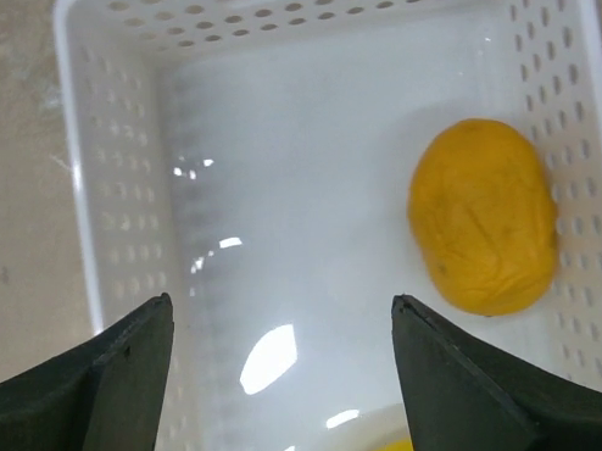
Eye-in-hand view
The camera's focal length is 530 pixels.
Q: To set a sponge in the same half of the image as the part of the white basket seen at (x=109, y=206), should the robot put it in the left or right half?
A: Left
Q: If the photo were rotated 360 degrees, which side would the orange fruit seen at (x=483, y=212) end up on, left or right?
A: Right
Q: Which side edge of the frame is the orange fruit seen at (x=483, y=212) closest to: left or right?
A: Right
